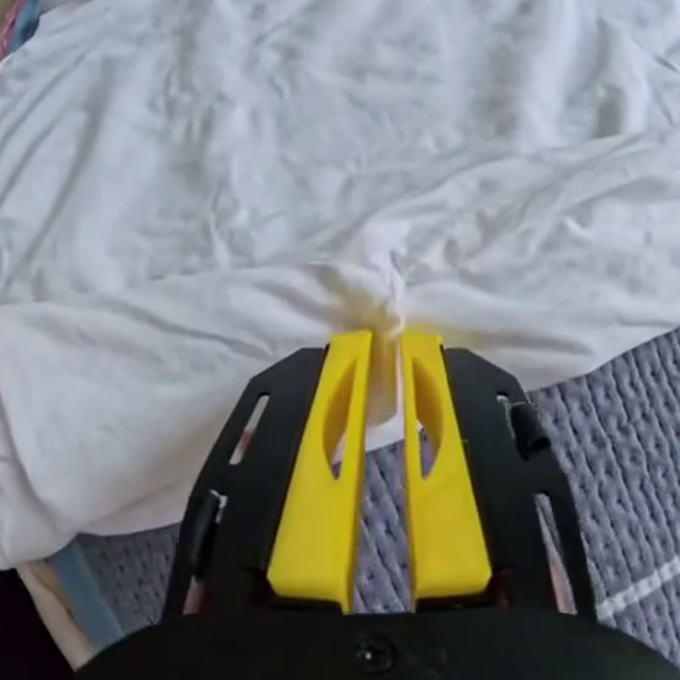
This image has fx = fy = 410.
Prompt: How far into the scene is the spot at (156, 593), counting from the camera (millimeters)?
Response: 203 mm.

Prompt: Could you estimate how far the spot at (473, 549) is from the camera (millimeters)?
Response: 60 mm.

Prompt: Estimate the real-world distance between the spot at (156, 593) and the spot at (473, 549). (Unit: millimeters)
Response: 225 mm.

Prompt: i need the depth for the spot at (257, 211)
(Unit: millimeters)
Response: 220 mm.

Prompt: Calculate the distance from the spot at (431, 174) to the spot at (671, 564). (Unit: millimeters)
Response: 274 mm.

Prompt: Quick check: how far is the spot at (226, 331) from the spot at (257, 211) (millimeters)?
Response: 68 mm.

Prompt: Can you tell how far the spot at (226, 331) is from the camera (millimeters)?
Response: 208 mm.

